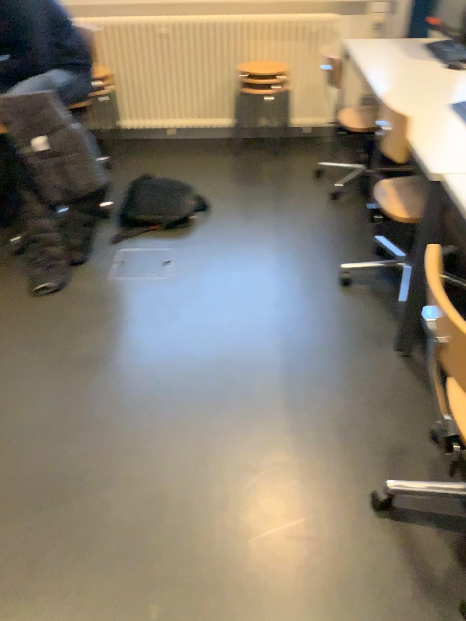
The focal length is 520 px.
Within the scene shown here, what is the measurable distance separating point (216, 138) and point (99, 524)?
3.13 m

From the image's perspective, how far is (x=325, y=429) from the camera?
1.73 meters

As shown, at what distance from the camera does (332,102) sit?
12.5 feet

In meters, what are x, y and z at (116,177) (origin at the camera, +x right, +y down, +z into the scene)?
(-0.84, -0.92, 3.76)

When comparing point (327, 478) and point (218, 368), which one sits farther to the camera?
point (218, 368)

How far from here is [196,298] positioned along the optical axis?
235 cm

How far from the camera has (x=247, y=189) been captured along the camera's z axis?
3.28 metres

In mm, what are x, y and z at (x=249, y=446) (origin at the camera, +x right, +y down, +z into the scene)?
(58, 462, 1684)

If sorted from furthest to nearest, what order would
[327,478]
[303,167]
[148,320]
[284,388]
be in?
1. [303,167]
2. [148,320]
3. [284,388]
4. [327,478]

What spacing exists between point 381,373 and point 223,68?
2.71 meters

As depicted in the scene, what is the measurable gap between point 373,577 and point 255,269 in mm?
1503

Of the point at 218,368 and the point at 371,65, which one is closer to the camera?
the point at 218,368

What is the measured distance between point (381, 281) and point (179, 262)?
3.21ft

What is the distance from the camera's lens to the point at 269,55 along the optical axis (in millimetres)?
3670

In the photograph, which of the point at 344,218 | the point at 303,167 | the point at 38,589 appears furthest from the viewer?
the point at 303,167

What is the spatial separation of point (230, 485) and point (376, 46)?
2851 mm

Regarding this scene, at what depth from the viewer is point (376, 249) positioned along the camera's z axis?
2.67m

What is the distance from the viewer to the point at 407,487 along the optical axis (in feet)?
4.98

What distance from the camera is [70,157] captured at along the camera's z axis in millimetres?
2377

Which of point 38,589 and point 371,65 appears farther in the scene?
point 371,65

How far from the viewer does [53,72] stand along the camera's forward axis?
8.75 feet

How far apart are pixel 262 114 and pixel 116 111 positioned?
3.59 feet

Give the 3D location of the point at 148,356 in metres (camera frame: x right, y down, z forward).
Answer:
(-0.33, 0.21, 2.04)
